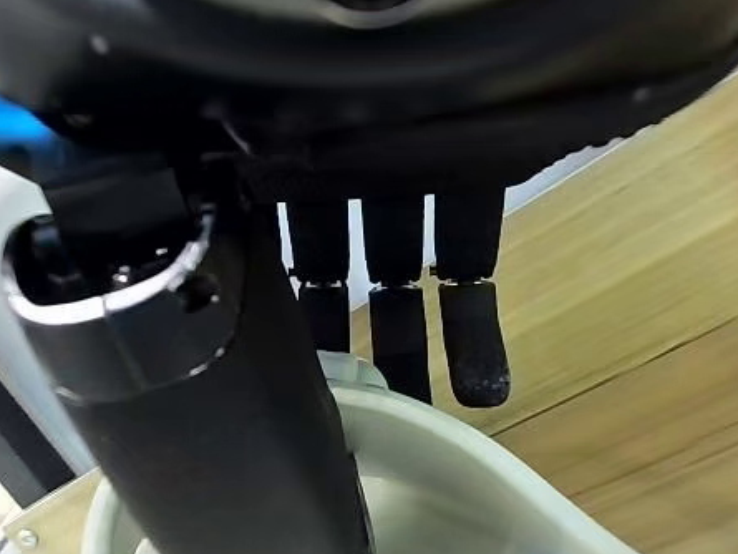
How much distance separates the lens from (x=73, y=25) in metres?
0.043

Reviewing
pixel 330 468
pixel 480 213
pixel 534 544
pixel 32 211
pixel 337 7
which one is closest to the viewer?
pixel 337 7

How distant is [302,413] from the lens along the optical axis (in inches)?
2.46

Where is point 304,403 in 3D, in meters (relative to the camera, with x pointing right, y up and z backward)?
(-0.009, -0.017, -0.063)

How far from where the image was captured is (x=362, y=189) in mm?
72

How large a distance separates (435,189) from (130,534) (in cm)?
9.1

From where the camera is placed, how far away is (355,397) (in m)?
0.099

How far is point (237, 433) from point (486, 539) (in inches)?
2.93

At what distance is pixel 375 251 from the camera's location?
6.06 inches

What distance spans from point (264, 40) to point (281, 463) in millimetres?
47

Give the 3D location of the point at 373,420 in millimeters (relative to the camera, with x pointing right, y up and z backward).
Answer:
(1, -29, -99)

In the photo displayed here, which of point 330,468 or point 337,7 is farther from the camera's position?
point 330,468

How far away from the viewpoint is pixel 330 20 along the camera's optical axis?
0.148 feet

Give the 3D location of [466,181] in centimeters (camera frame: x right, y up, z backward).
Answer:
(1.4, 1.3, -7.4)

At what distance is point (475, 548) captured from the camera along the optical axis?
0.348 ft

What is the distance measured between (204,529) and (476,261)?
0.107 metres

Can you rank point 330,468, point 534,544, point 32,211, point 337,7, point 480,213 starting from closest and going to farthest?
1. point 337,7
2. point 330,468
3. point 534,544
4. point 480,213
5. point 32,211

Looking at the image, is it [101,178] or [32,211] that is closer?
[101,178]

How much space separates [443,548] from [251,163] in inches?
3.61

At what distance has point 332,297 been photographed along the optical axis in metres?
0.155

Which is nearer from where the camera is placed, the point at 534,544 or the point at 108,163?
the point at 108,163

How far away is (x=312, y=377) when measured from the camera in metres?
0.066
